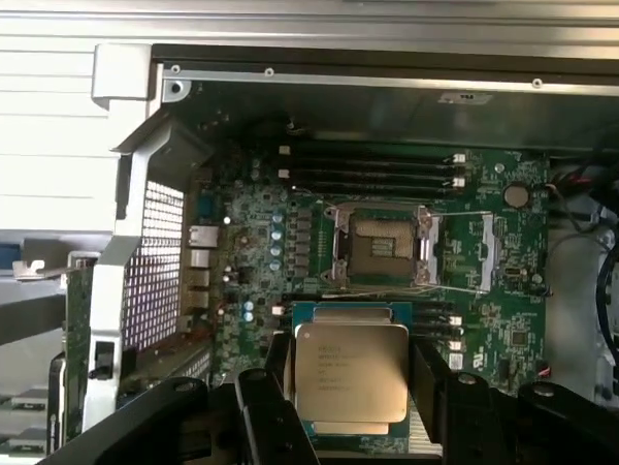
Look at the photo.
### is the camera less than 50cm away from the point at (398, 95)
Yes

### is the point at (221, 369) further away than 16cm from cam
Yes

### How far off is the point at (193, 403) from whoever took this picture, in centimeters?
Depth: 9.3cm.

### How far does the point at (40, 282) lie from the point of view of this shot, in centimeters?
That's 38.5cm.

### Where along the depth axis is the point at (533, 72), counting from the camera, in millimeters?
206mm.

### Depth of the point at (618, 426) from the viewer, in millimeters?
That's 80mm.

